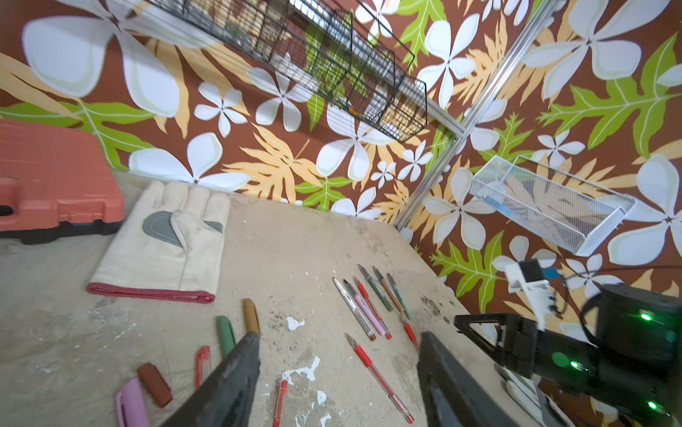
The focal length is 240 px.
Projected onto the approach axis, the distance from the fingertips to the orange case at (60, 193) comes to 19.1 cm.
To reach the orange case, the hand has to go left.
